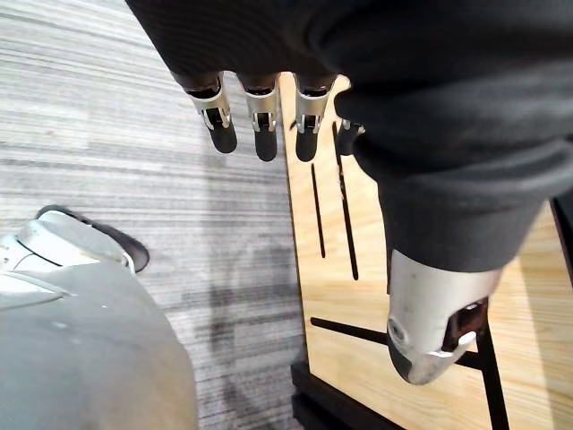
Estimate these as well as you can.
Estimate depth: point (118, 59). Approximately 62.1 cm.
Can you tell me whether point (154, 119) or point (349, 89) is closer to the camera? Point (349, 89).
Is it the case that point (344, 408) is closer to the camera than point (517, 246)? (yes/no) No.
